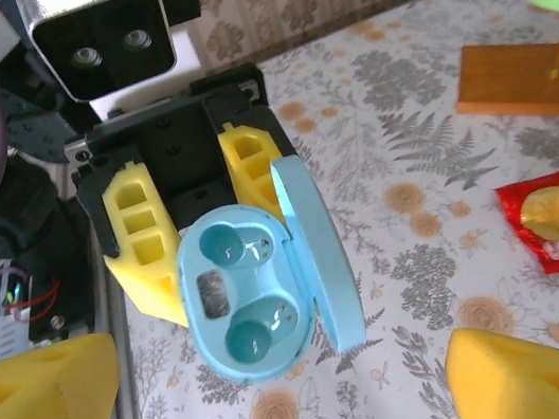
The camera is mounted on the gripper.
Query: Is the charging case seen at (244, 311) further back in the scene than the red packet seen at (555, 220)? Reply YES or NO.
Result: NO
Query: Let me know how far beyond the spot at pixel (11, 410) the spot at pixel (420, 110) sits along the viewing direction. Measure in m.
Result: roughly 0.461m
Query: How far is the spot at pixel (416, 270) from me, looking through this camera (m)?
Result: roughly 0.394m
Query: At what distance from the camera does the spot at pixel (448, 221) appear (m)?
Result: roughly 0.418m
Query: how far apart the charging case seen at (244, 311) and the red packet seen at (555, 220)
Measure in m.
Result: roughly 0.359m
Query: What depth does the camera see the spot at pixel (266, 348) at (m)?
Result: roughly 0.129m
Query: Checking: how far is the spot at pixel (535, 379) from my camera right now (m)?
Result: roughly 0.068m
